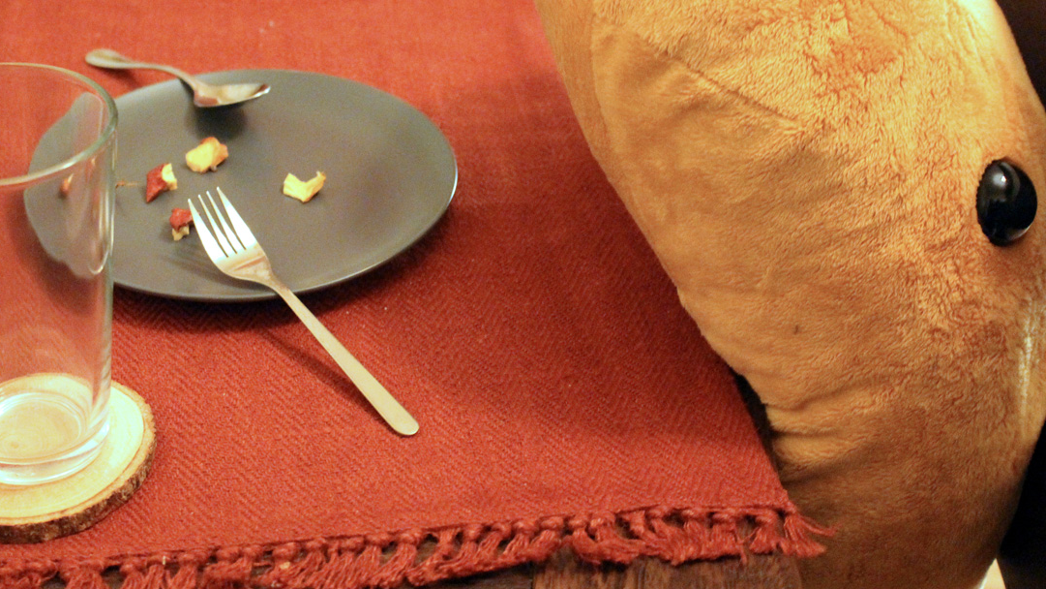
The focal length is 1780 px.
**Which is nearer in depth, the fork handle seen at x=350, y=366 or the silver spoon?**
the fork handle

